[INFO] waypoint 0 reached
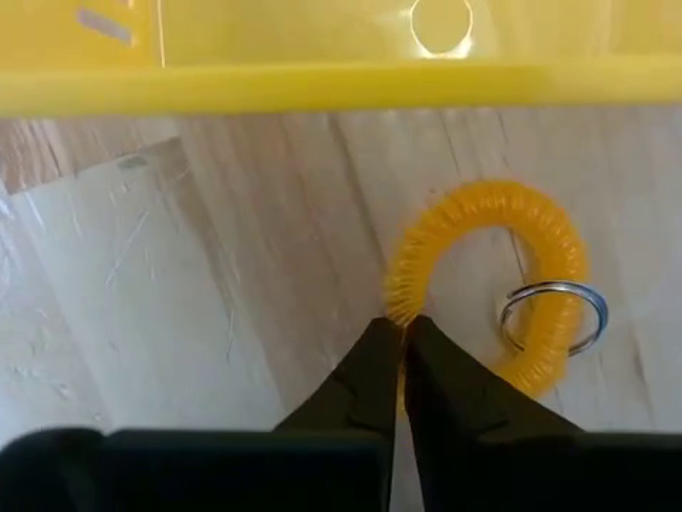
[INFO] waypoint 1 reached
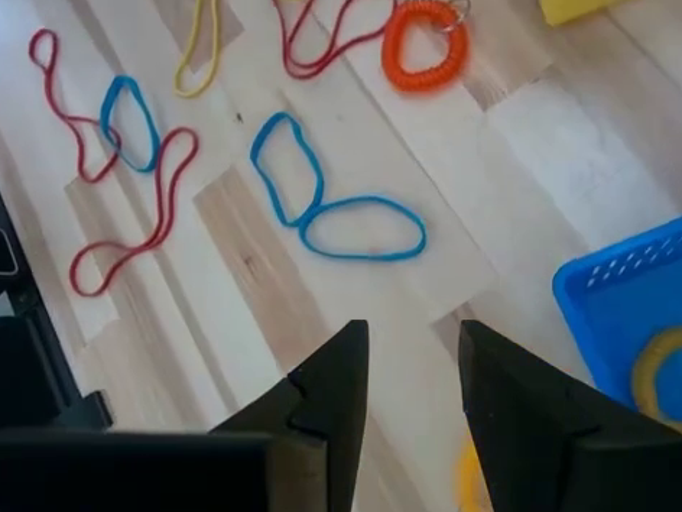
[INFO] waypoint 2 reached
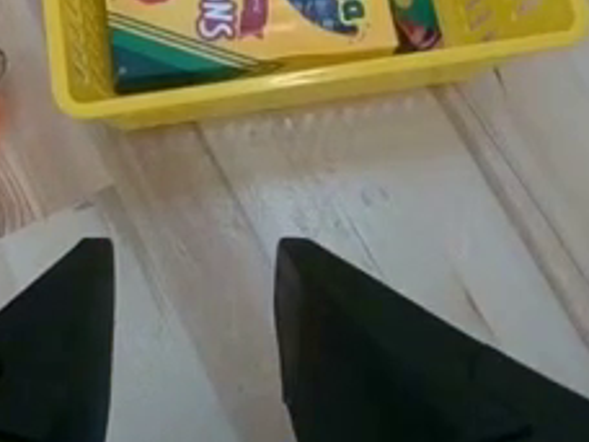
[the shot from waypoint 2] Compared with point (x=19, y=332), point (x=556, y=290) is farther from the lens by 22.2 cm.
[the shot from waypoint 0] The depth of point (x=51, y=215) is 11.0 cm.
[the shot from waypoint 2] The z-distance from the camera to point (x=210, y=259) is 28.2 cm.
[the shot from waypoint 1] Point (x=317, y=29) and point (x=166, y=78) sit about 11.5 cm from each other.
